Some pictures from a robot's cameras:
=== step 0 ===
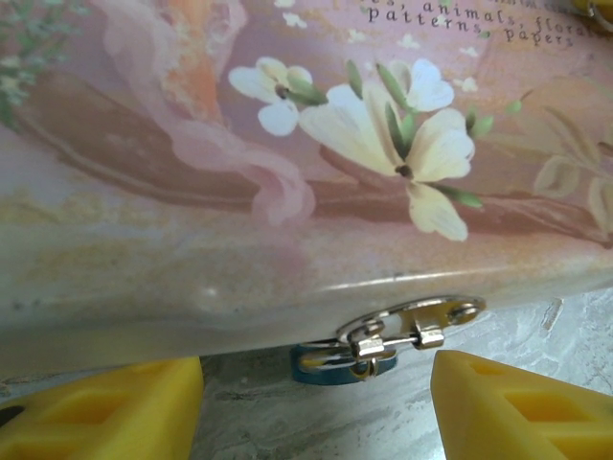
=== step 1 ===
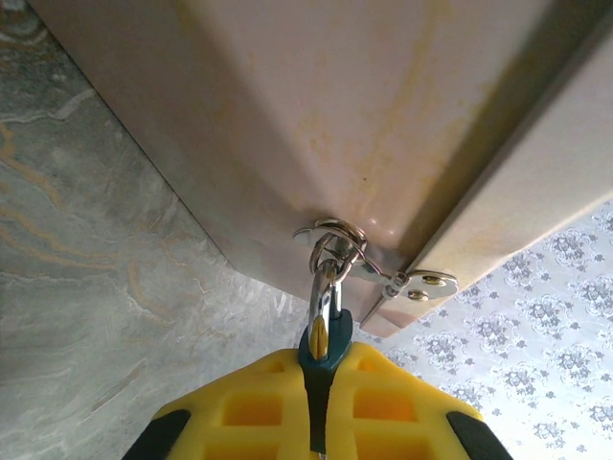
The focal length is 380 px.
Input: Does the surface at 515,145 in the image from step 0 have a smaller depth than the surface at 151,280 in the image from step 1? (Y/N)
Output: Y
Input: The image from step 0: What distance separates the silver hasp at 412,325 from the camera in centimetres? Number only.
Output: 8.2
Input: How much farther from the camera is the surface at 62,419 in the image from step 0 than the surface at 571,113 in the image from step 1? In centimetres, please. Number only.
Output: 2.5
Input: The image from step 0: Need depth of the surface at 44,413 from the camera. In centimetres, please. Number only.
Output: 6.2
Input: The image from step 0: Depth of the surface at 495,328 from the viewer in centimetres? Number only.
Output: 14.6
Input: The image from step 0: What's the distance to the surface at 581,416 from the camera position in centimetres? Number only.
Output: 6.3
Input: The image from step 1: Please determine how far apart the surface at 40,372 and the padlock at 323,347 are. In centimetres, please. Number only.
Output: 6.9
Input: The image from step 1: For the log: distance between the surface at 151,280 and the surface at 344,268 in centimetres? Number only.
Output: 7.3
